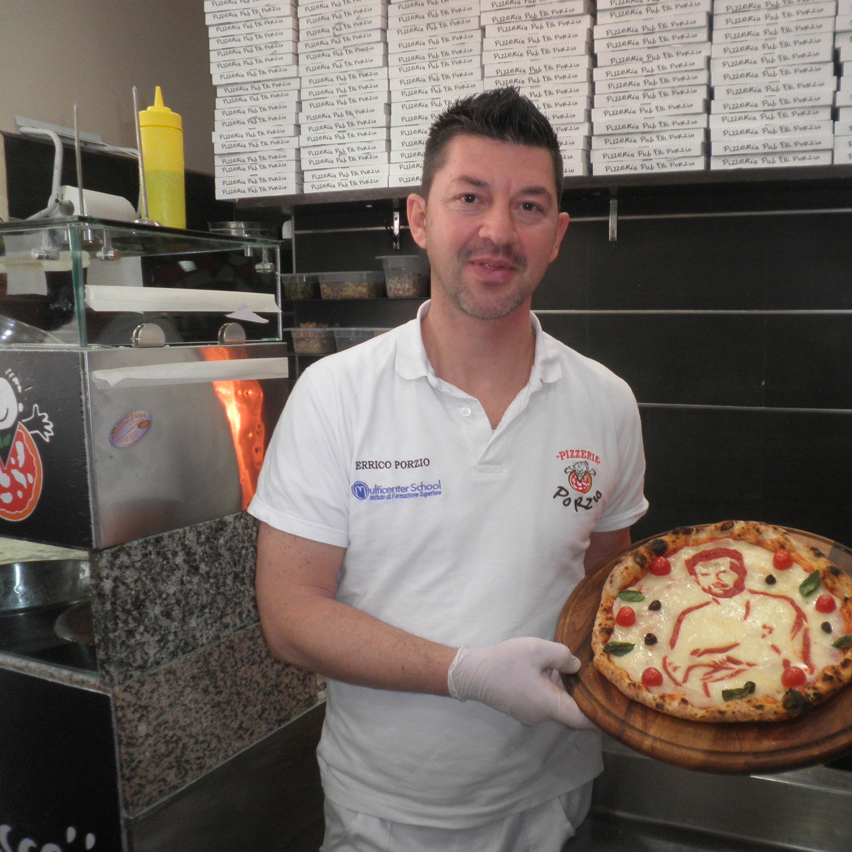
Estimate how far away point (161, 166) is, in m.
1.376
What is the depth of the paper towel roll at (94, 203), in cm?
166.0
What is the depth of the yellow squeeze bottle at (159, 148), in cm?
141.0
